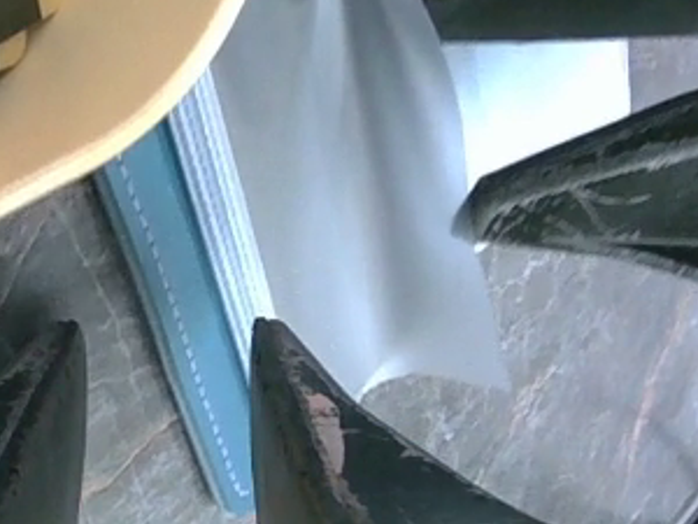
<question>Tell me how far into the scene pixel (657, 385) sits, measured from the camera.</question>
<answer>40.1 centimetres.</answer>
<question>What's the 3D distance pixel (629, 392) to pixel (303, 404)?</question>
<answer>28.4 centimetres.</answer>
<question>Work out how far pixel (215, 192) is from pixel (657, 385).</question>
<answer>28.7 centimetres.</answer>
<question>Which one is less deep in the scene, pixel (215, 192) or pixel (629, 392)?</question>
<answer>Pixel (215, 192).</answer>
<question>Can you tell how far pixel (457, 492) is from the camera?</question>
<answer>9.1 centimetres.</answer>
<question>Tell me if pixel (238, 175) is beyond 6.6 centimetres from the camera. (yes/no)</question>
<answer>Yes.</answer>
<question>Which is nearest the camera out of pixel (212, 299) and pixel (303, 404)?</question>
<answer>Pixel (303, 404).</answer>
